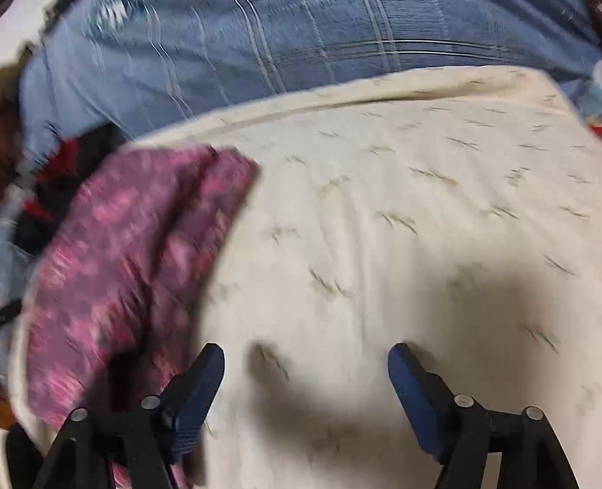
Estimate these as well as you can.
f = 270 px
### The spot at x=236, y=359 — depth (metres)?
0.135 meters

### Need depth of the spot at x=481, y=307 from the camera. I need it in metres.
0.108 meters

### what depth is the spot at x=314, y=329 at
I need it in metres.
0.132 meters

### how far away is the spot at x=493, y=268 from the camera in this shot
I need it in metres.
0.117 meters

### Depth check: is the spot at x=344, y=475 in front of the spot at x=428, y=288 from the camera's point of view? Return a boolean.
true

### Report the depth value at the spot at x=345, y=387. I need it in metres.
0.111 meters

